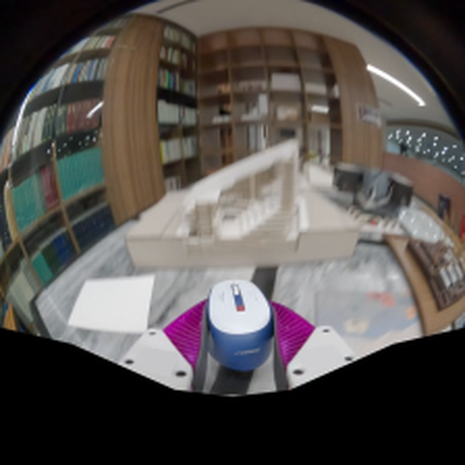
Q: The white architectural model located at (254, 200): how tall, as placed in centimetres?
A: approx. 23.7 cm
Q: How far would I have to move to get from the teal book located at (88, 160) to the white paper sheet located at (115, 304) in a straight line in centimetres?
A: approx. 141.5 cm
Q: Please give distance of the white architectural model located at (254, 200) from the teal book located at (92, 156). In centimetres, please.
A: approx. 148.0 cm
